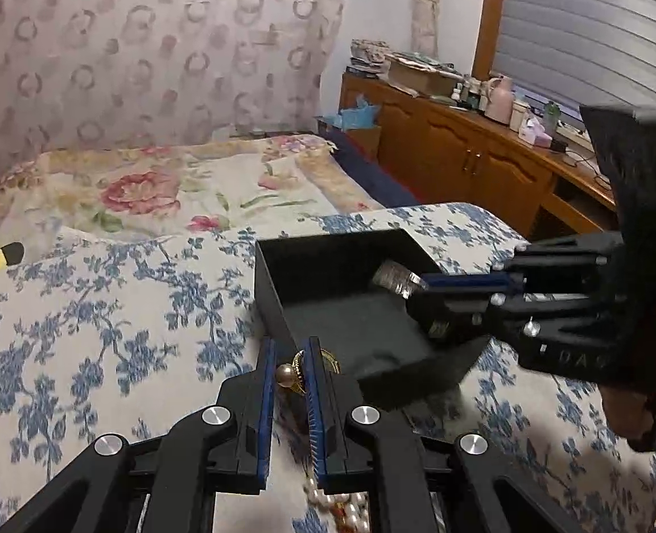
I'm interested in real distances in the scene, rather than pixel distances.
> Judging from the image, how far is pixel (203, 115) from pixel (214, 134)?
That's roughly 0.149 m.
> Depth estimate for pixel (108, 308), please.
It's 0.242 m away.
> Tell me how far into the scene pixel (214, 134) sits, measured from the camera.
The camera is 1.941 m from pixel (214, 134).
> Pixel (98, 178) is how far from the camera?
I'd estimate 0.976 m.
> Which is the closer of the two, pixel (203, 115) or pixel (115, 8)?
Closer: pixel (115, 8)
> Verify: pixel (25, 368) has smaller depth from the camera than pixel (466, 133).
Yes.
